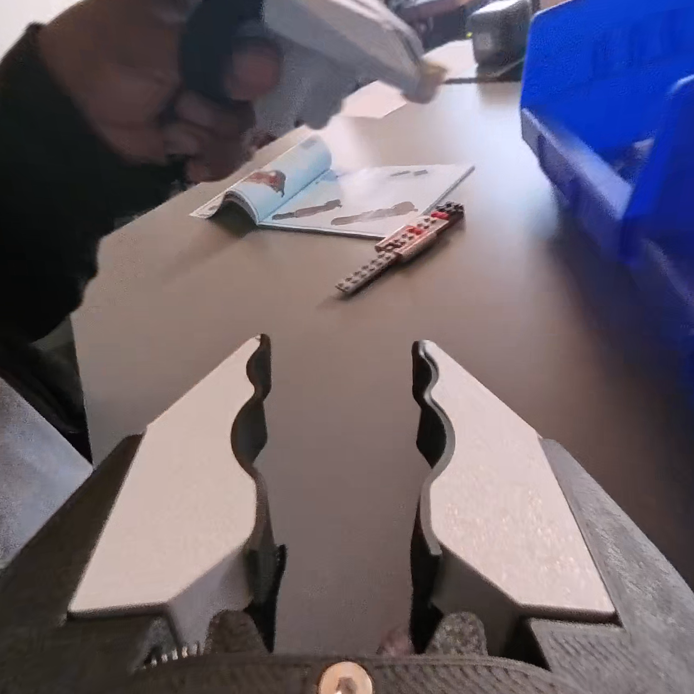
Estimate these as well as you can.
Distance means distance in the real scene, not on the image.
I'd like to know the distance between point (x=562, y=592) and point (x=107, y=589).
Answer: 6.6 cm.
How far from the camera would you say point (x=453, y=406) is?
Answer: 10.2 cm.
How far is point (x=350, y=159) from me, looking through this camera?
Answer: 56.5 cm.
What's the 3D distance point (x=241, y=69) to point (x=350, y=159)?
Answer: 39.1 cm.
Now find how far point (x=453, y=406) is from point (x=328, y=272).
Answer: 28.3 cm.
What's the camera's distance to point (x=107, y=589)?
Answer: 6.1 cm.
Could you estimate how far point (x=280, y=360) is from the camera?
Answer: 30.6 cm.
